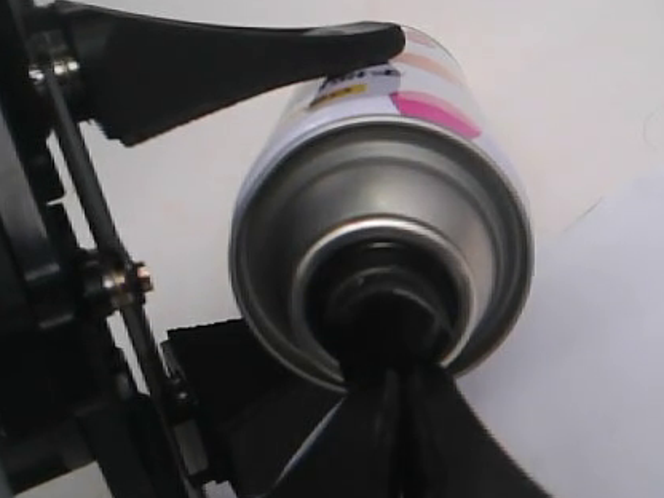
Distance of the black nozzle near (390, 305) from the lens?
5.1 in.
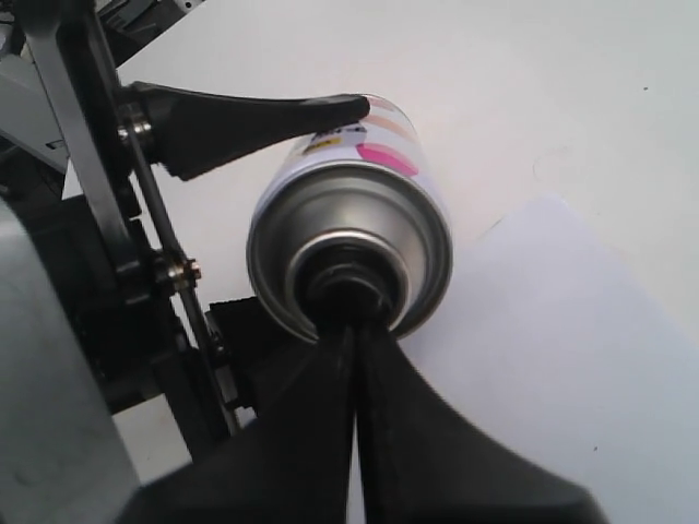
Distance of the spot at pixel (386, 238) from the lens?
5.4 in.
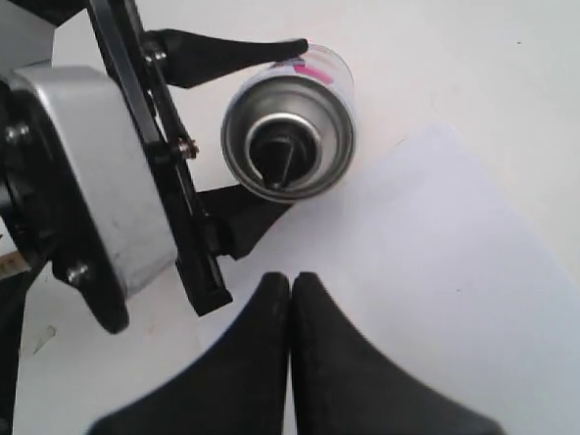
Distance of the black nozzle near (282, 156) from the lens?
8.0 in.
